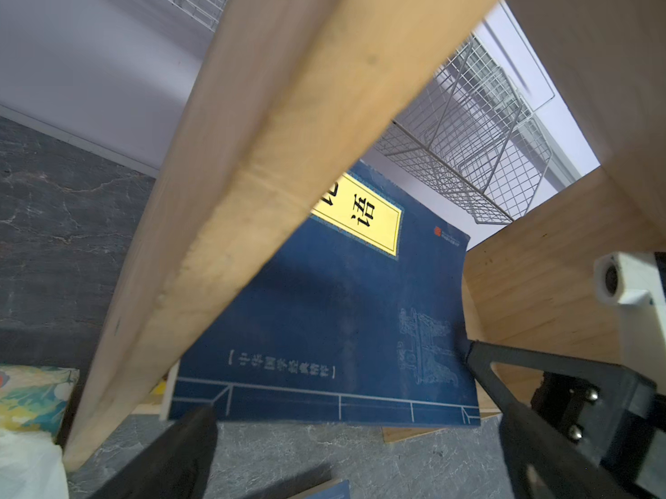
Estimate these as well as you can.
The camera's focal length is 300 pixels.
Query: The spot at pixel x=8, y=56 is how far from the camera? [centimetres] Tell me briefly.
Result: Roughly 35.8 cm from the viewpoint.
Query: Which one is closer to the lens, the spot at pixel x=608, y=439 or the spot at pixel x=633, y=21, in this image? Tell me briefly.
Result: The spot at pixel x=633, y=21, it seems.
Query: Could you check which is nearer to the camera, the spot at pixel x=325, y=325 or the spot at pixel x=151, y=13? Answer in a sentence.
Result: The spot at pixel x=325, y=325 is the nearer one.
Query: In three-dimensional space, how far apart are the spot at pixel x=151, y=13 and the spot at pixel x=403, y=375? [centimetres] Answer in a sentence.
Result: I'd say 42.2 cm.
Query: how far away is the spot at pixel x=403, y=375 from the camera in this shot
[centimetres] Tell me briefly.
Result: 16.3 cm, roughly.
